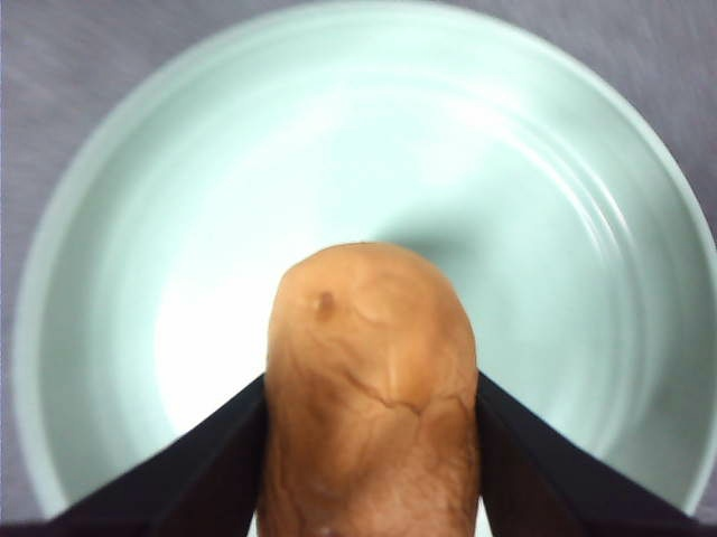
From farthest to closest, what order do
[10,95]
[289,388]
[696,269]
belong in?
1. [10,95]
2. [696,269]
3. [289,388]

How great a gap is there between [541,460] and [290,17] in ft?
0.449

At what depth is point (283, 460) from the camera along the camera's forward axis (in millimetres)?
98

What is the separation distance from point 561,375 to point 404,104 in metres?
0.100

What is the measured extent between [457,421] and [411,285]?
2.9cm

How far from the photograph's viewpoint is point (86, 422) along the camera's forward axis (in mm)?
155

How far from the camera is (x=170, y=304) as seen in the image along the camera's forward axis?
0.163 m

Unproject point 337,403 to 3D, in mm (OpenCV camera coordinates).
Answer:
(-6, 26, 98)

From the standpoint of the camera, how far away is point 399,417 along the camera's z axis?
3.86 inches

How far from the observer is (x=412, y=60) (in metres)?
0.159

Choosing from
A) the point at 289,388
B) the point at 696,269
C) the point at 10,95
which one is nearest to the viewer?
the point at 289,388

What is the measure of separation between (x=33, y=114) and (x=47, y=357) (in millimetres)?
86

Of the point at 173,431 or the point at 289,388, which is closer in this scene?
the point at 289,388

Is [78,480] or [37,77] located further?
[37,77]

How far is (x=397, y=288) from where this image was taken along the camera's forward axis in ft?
0.353

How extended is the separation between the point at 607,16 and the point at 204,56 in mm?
136

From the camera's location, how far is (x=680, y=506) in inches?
5.45

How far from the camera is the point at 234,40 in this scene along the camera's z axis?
5.94 inches

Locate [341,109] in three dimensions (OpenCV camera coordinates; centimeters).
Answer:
(-0.9, -5.1, 16.4)

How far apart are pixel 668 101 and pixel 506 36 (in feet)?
0.217

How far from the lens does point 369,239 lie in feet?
0.538

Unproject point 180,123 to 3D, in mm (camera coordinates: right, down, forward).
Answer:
(-57, -44, 156)
